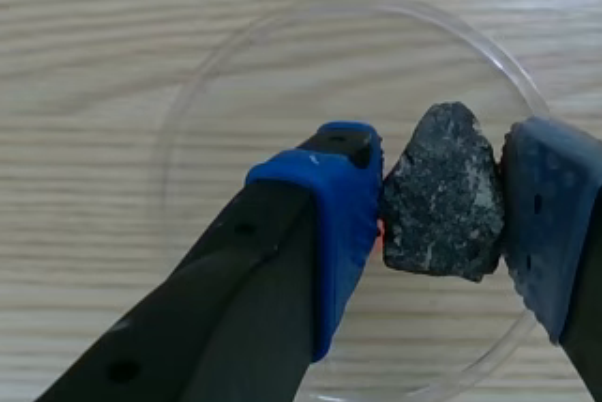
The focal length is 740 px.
Width across the mineral near (443, 181), please. Give it in centimeters.
=> 2.2 cm.
how long is the mineral near (443, 181)
Give it in centimeters.
=> 3.3 cm.
Compare the mineral near (443, 181) with the empty petri dish near (222, 91): which one is closer to the camera?
=> The mineral.
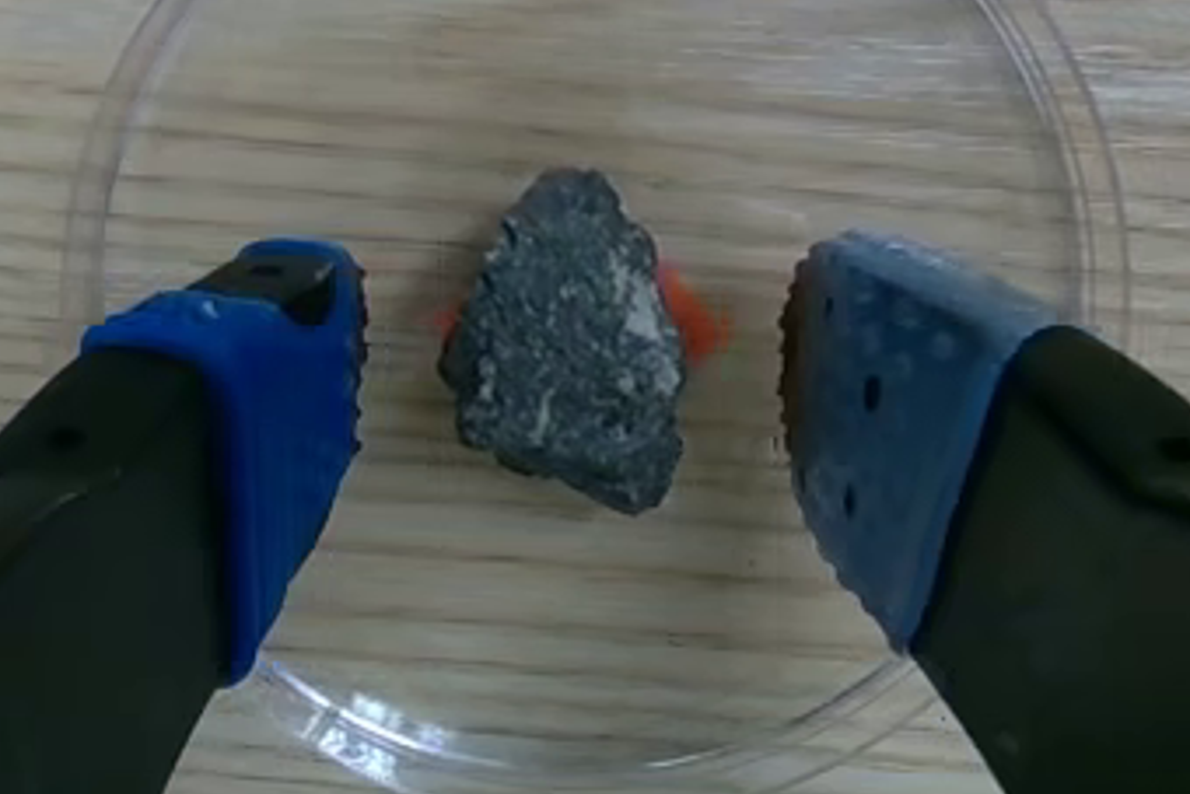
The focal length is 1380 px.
Width across the grey mineral near (572, 344), please. Give it in centimeters.
=> 1.9 cm.
